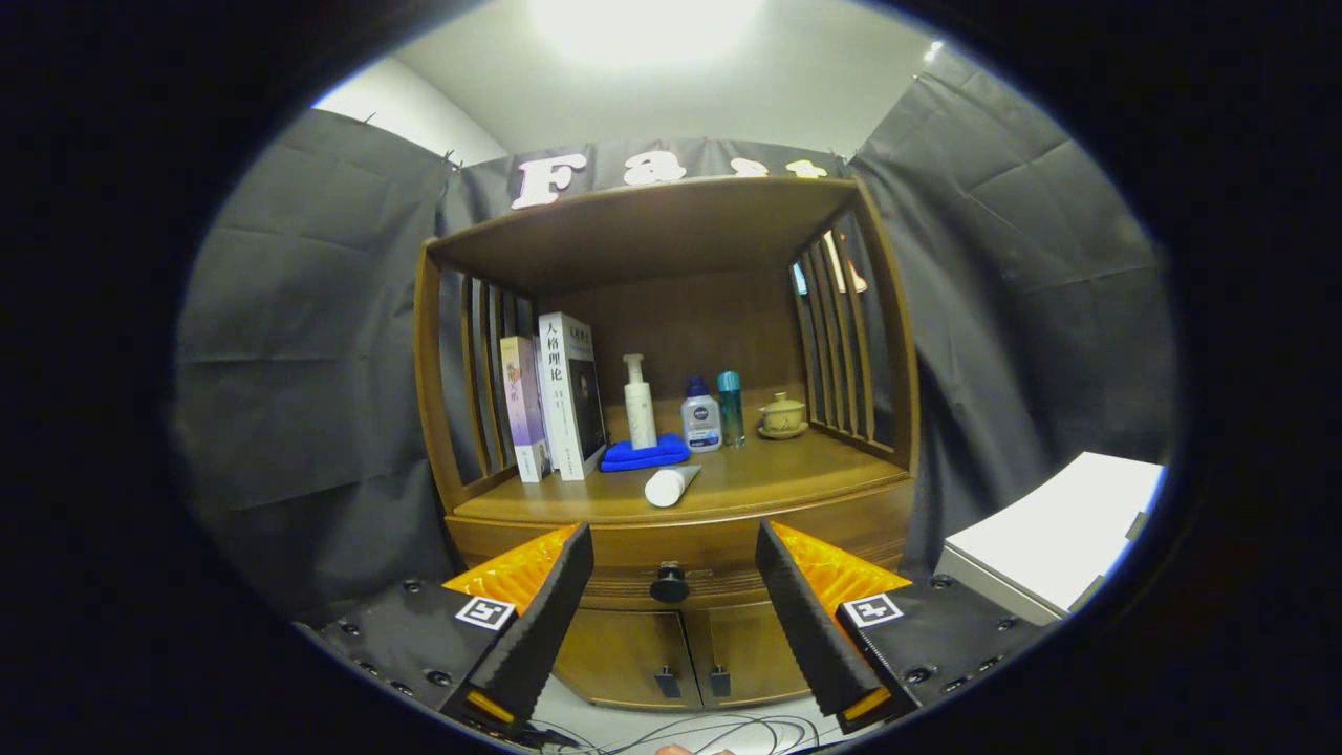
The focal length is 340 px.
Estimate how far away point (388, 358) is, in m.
0.70
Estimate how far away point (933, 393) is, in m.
0.86
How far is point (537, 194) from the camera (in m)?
0.96
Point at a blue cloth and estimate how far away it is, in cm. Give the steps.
Position in the image: (622, 459)
Edges: (604, 458), (687, 447)
Size in pixels = sqrt((687 - 604)^2 + (458 - 447)^2) = 84 px
Physical size ≈ 12.7 cm
Distance = focal length * physical size / size in pixels = 340 * 12.7 / 84 = 51.4 cm
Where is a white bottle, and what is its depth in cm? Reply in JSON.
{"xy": [635, 389], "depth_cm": 55.7}
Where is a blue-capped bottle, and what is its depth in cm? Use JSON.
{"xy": [729, 381], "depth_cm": 55.5}
